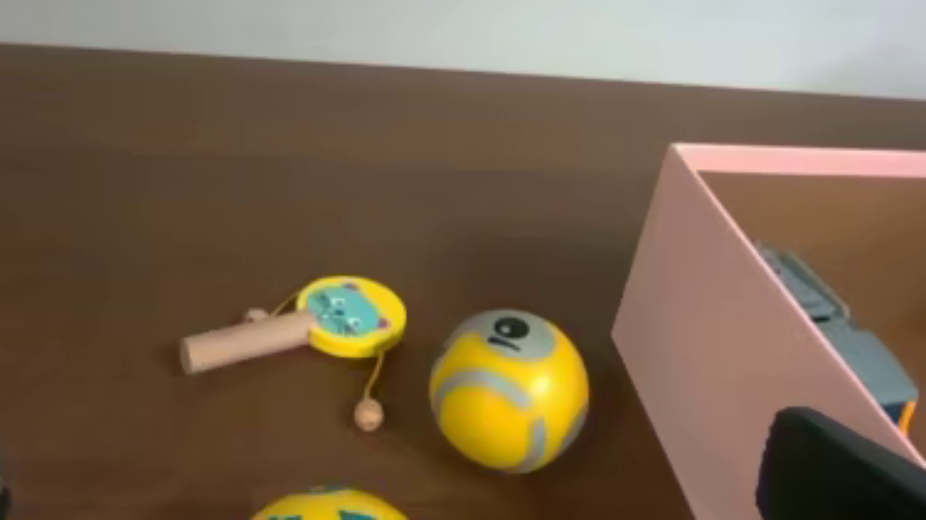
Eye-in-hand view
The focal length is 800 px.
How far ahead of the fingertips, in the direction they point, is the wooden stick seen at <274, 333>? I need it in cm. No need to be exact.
20 cm.
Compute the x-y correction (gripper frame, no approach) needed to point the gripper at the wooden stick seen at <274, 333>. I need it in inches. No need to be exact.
Left 2 in, down 5 in.
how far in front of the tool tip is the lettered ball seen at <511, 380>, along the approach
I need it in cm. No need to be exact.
14 cm.
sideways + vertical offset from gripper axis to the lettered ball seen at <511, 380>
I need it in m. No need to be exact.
Right 0.04 m, down 0.11 m.
